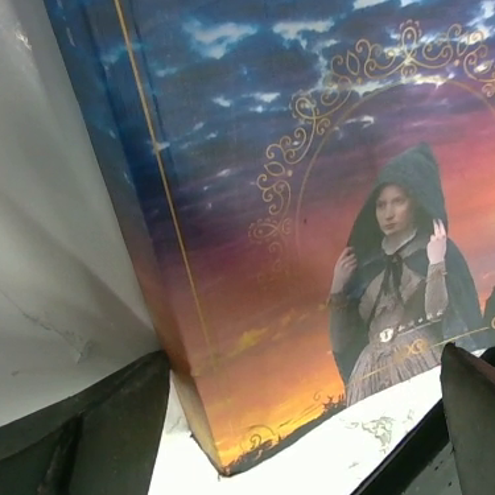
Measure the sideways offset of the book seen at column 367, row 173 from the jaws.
1.7 cm right
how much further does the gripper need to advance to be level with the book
2.7 cm
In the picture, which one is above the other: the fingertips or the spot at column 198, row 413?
the fingertips
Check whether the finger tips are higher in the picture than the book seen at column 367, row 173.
no
